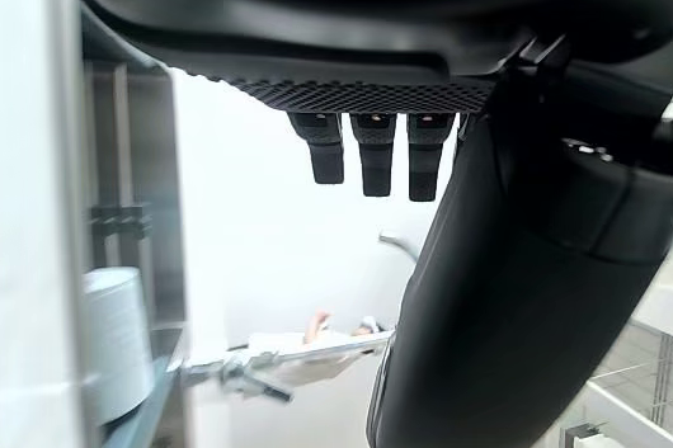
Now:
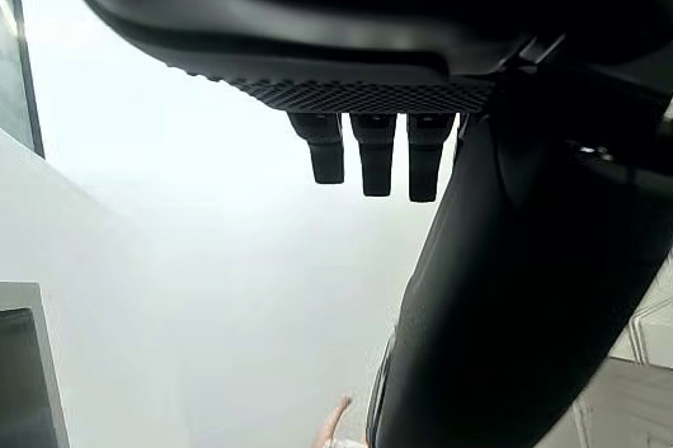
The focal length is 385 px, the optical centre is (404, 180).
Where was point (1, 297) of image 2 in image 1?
hidden
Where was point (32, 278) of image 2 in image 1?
hidden
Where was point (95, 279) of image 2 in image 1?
hidden
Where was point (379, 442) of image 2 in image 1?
on the gripper
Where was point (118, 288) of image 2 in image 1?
hidden
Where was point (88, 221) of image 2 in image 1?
hidden
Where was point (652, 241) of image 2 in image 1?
on the gripper
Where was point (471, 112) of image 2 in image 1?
on the gripper
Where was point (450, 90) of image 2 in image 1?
on the gripper
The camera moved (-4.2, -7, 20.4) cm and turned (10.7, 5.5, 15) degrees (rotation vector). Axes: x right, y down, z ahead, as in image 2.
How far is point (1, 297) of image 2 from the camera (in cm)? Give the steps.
Same point in image 1: hidden, so can't triangulate
Estimated depth ≈ 27.8 cm
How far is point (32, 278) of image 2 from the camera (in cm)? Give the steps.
Same point in image 1: hidden, so can't triangulate
Estimated depth ≈ 33.5 cm
